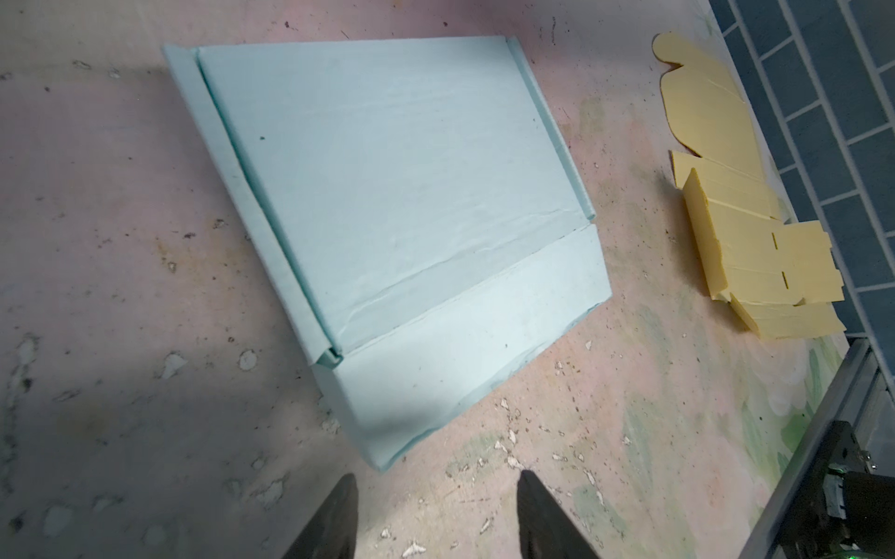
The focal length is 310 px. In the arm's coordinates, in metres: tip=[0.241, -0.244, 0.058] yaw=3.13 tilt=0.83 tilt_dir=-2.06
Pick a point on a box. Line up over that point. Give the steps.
Box: at (402, 218)
Where the gripper would land: (380, 457)
Offset right in the picture ≈ -0.008 m (as if seen from straight overhead; perspective puts the point's pixel right of the landing spot)
Offset up in the picture ≈ 0.086 m
Picture right, in the arm's axes = (cos(yaw), sin(yaw)) = (cos(3.13), sin(3.13)) = (-1.000, 0.012)
Picture up, in the arm's axes = (-sin(yaw), cos(yaw)) = (-0.012, -1.000)
Move = offset right × picture right + offset up × picture up = -0.008 × (-1.000, 0.012) + 0.086 × (-0.012, -1.000) = (0.007, -0.086) m
Goal = tip + move = (0.241, -0.244) + (0.007, -0.086) = (0.248, -0.330) m
Length of the move = √(0.007² + (-0.086)²) = 0.086 m
Lined up to begin with (within 0.02 m)? 0.086 ≥ 0.02, so no
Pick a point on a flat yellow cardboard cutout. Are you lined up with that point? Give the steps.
Flat yellow cardboard cutout: at (754, 260)
Where the gripper would land: (380, 457)
Offset right in the picture ≈ 0.408 m
Offset up in the picture ≈ 0.153 m
Picture right, in the arm's axes = (cos(yaw), sin(yaw)) = (cos(3.13), sin(3.13)) = (-1.000, 0.012)
Picture up, in the arm's axes = (-sin(yaw), cos(yaw)) = (-0.012, -1.000)
Move = offset right × picture right + offset up × picture up = 0.408 × (-1.000, 0.012) + 0.153 × (-0.012, -1.000) = (-0.410, -0.148) m
Goal = tip + move = (0.241, -0.244) + (-0.410, -0.148) = (-0.169, -0.392) m
Length of the move = √((-0.410)² + (-0.148)²) = 0.436 m
Lined up (within 0.02 m)? 0.436 ≥ 0.02, so no
